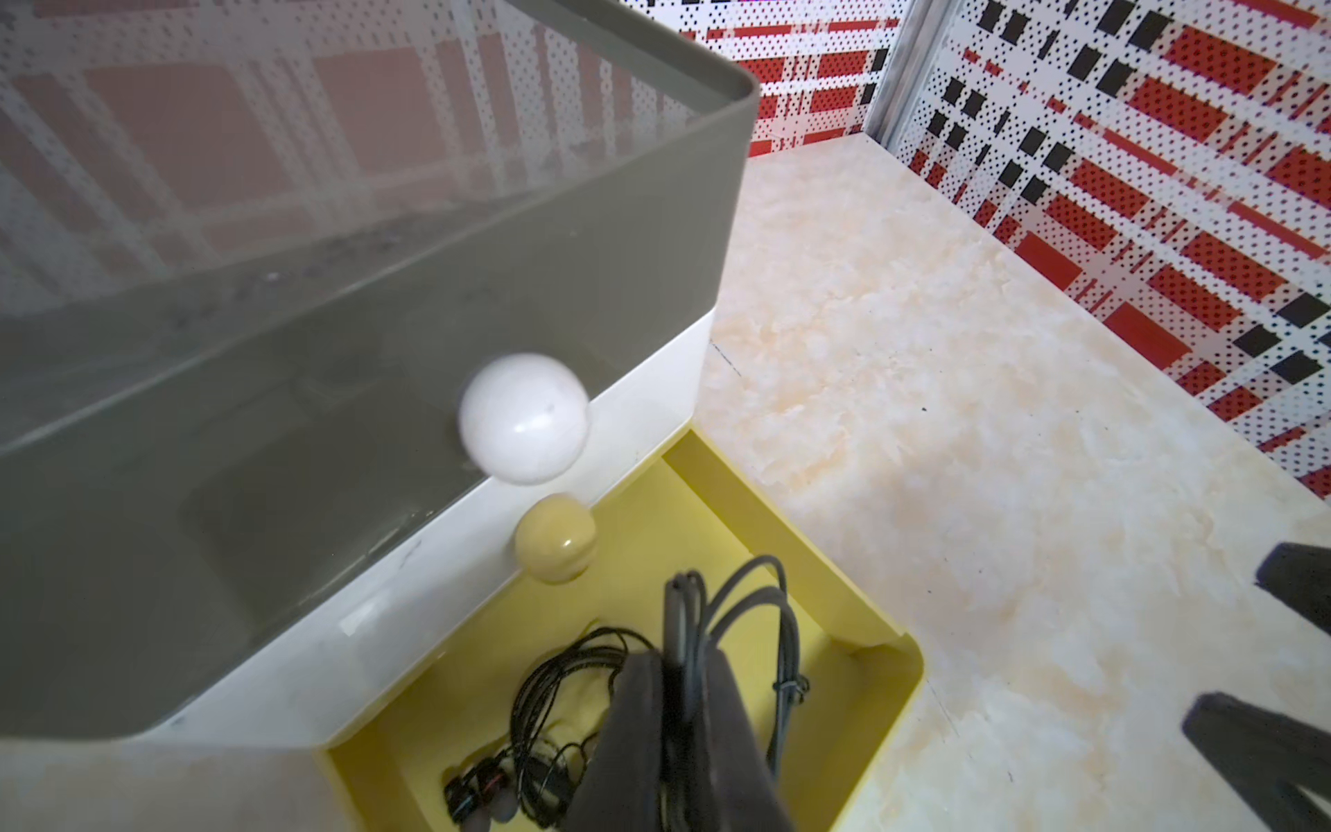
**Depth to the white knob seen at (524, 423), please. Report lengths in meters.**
0.097 meters.

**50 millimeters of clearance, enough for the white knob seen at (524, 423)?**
Yes.

